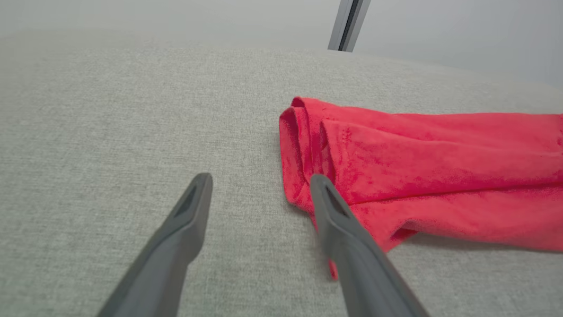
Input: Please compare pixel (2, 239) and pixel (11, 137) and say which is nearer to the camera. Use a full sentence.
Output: Pixel (2, 239) and pixel (11, 137) differ in depth, and the closer of them is pixel (2, 239).
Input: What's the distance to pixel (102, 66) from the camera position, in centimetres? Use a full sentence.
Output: Relative to the camera, pixel (102, 66) sits at a depth of 25.0 centimetres.
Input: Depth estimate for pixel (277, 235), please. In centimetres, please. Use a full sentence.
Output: In this image, the depth of pixel (277, 235) is roughly 14.0 centimetres.
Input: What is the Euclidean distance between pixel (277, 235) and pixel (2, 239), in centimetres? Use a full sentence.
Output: The Euclidean distance from pixel (277, 235) to pixel (2, 239) measures 13.8 centimetres.
